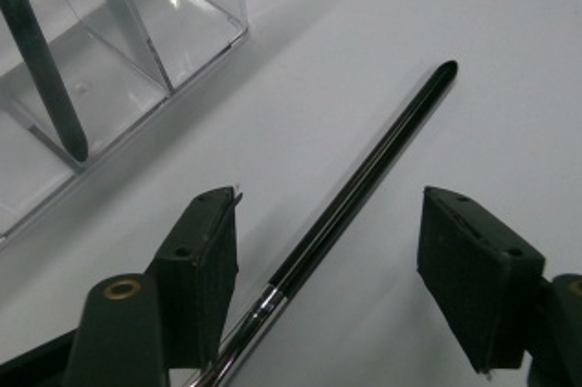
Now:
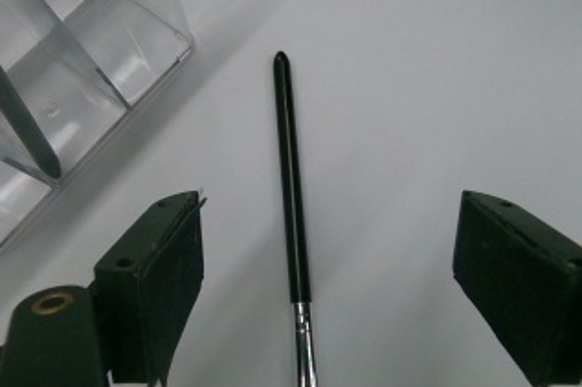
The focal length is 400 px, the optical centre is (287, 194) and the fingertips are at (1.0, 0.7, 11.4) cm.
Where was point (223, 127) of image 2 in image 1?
[276, 118]
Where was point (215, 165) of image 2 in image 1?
[264, 160]
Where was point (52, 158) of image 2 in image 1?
[81, 139]
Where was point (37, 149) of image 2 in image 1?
[66, 128]
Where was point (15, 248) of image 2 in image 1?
[23, 239]
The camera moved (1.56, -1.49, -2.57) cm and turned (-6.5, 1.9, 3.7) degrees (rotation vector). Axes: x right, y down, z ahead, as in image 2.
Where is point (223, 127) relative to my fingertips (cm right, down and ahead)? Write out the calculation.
Same point in image 1: (276, 118)
Lens distortion: small
Without the rotation = (276, 118) rotated by (6.5, -1.9, -3.7) degrees = (256, 71)
Disparity in y = 71 − 127 = -56 px
Pixels from centre = 71 − 194 = -123 px
Depth = (focal length × move down − pixels from centre × move ahead) ÷ disparity = (400 × (-1.49) − (-123) × (-2.57)) ÷ (-56) = (-596 − 316.11) ÷ (-56) = -912.11 ÷ (-56) = 16.3 cm
Right of the camera = (x − centre x) × depth ÷ focal length = (223 − 287) × 16.3 ÷ 400 = -2.6 cm
Down from the camera = (y − centre y) × depth ÷ focal length = (127 − 194) × 16.3 ÷ 400 = -2.7 cm
From the fingertips = (right, down, depth) − fingertips = (-2.6, -2.7, 16.3) − (1.0, 0.7, 11.4) = (-3.6, -3.4, 4.9) cm
Would closing now pinch that exact spot? no
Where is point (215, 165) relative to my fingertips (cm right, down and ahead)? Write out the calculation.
Same point in image 1: (264, 160)
Lens distortion: small
Without the rotation = (264, 160) rotated by (6.5, -1.9, -3.7) degrees = (247, 116)
Disparity in y = 116 − 165 = -49 px
Pixels from centre = 116 − 194 = -78 px
Depth = (focal length × move down − pixels from centre × move ahead) ÷ disparity = (400 × (-1.49) − (-78) × (-2.57)) ÷ (-49) = (-596 − 200.46) ÷ (-49) = -796.46 ÷ (-49) = 16.3 cm
Right of the camera = (x − centre x) × depth ÷ focal length = (215 − 287) × 16.3 ÷ 400 = -2.9 cm
Down from the camera = (y − centre y) × depth ÷ focal length = (165 − 194) × 16.3 ÷ 400 = -1.2 cm
From the fingertips = (right, down, depth) − fingertips = (-2.9, -1.2, 16.3) − (1.0, 0.7, 11.4) = (-3.9, -1.9, 4.9) cm
Would closing now pinch that exact spot? no
